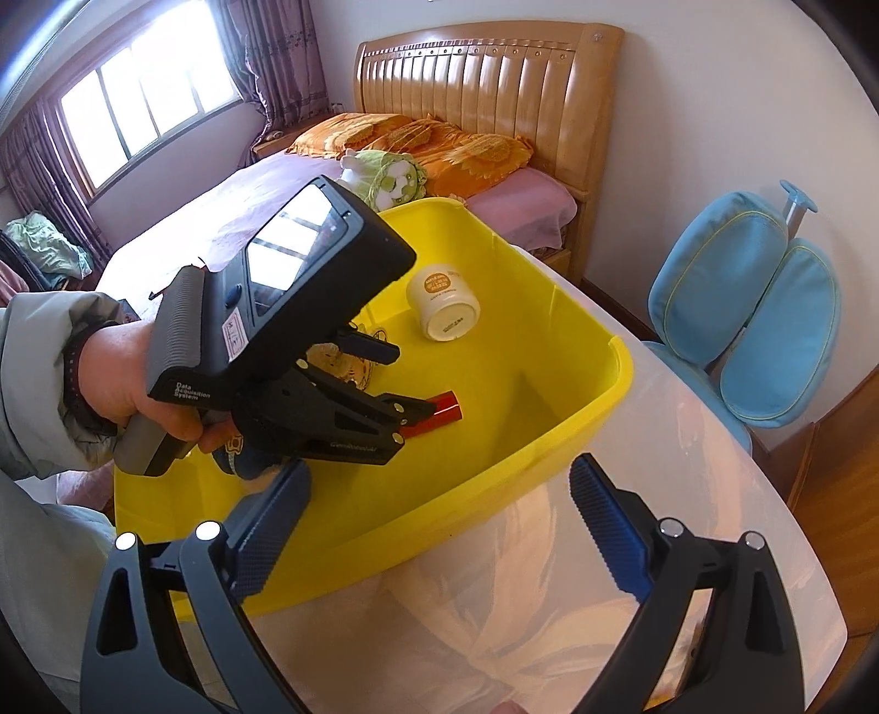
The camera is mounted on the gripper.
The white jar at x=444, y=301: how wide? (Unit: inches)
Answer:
2.0 in
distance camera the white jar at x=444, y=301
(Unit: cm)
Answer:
28.1 cm
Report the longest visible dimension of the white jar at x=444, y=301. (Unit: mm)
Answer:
72 mm
